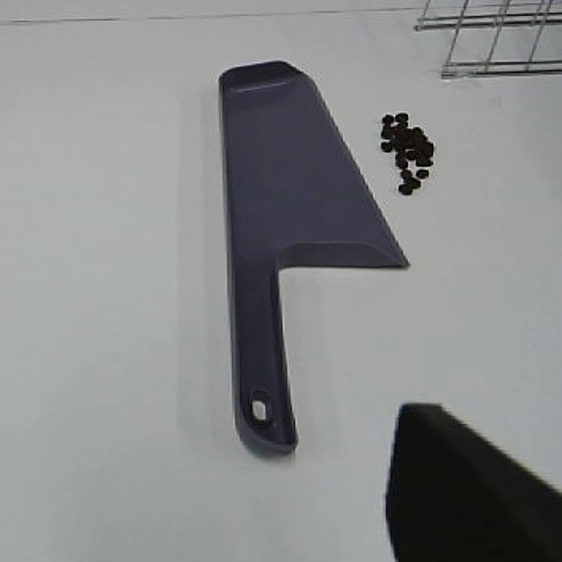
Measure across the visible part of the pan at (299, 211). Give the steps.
Real size ≈ 10.6 cm
Edges: (228, 261), (401, 253)
Size in pixels = sqrt((401 - 228)^2 + (261 - 253)^2) = 173 px
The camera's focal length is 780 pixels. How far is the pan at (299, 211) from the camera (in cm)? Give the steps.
Depth = focal length * real size / size in pixels = 780 * 10.6 / 173 = 47.8 cm
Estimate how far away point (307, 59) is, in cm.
61.3
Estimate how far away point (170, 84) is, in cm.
59.1
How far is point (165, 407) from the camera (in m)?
0.41
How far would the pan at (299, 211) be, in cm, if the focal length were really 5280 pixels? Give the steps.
Depth = focal length * real size / size in pixels = 5280 * 10.6 / 173 = 323.5 cm
